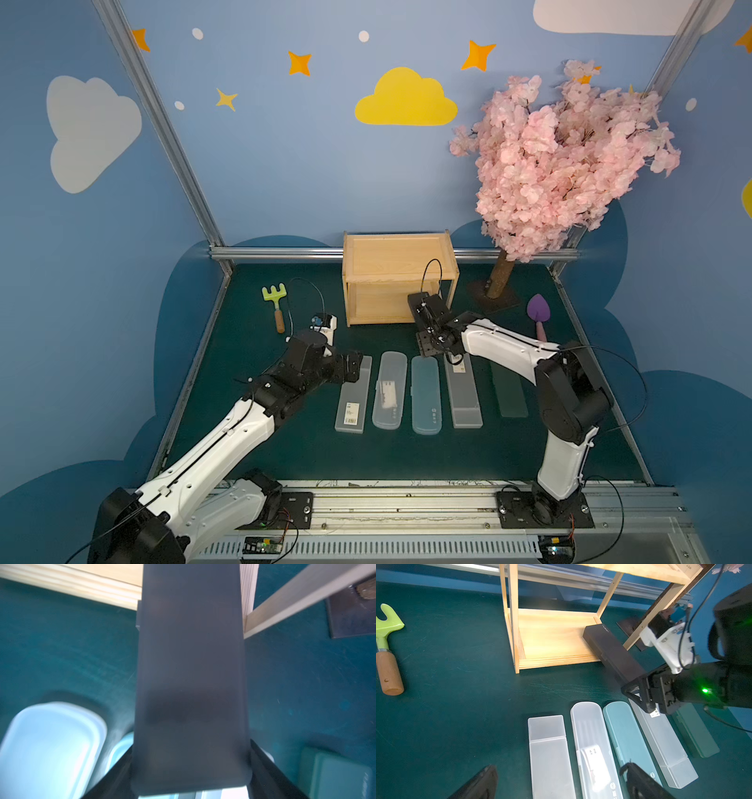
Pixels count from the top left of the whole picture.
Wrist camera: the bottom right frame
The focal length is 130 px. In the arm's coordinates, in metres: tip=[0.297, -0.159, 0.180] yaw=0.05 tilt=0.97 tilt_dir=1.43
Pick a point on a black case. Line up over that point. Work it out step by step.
Black case: pixel (610, 649)
Spot straight below the gripper: (538, 762)
Gap right in the picture: about 0.154 m
Gap up in the picture: about 0.231 m
Picture right, in the arm's axes = (cos(yaw), sin(yaw)) = (cos(0.05), sin(0.05)) = (0.999, 0.050)
Picture up, in the arm's axes = (-sin(yaw), cos(yaw)) = (-0.050, 0.999)
Move = gap right * picture right + gap up * picture up = 0.154 * (0.999, 0.050) + 0.231 * (-0.050, 0.999) = (0.142, 0.238) m
Target = tip + move = (0.297, -0.159) + (0.142, 0.238) = (0.439, 0.079) m
Distance to move = sqrt(0.142^2 + 0.238^2) = 0.277 m
Already lined up (within 0.02 m)? 0.277 >= 0.02, so no
